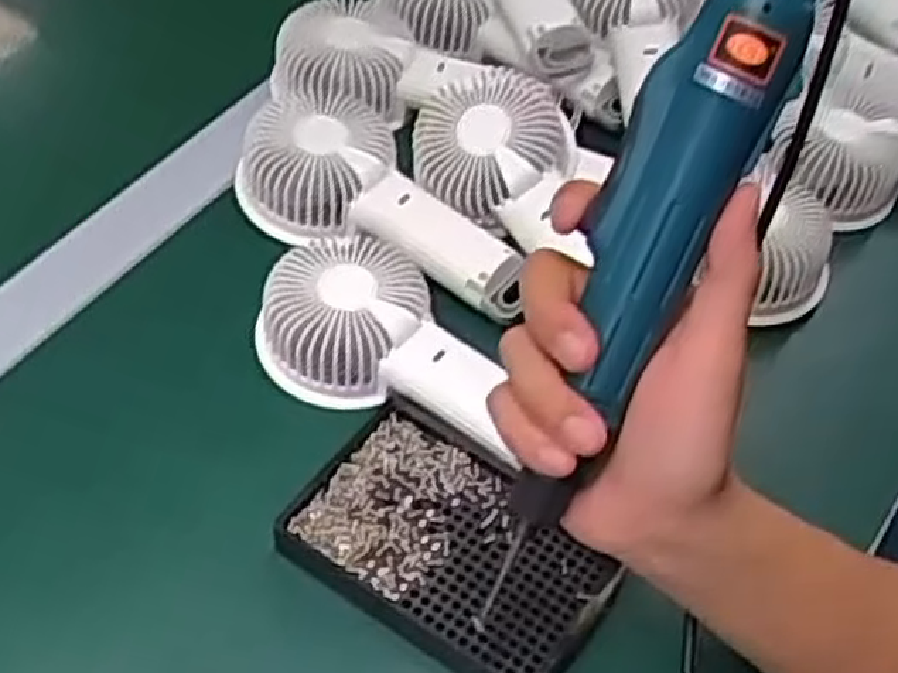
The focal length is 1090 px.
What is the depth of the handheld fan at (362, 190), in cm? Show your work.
Endpoints: (241, 152), (522, 258)
Physical span ≈ 16.4 cm
Span in the image = sqrt((522 - 241)^2 + (258 - 152)^2) = 300 px
Distance = focal length * physical span / span in the image = 1090 * 16.4 / 300 = 59.6 cm
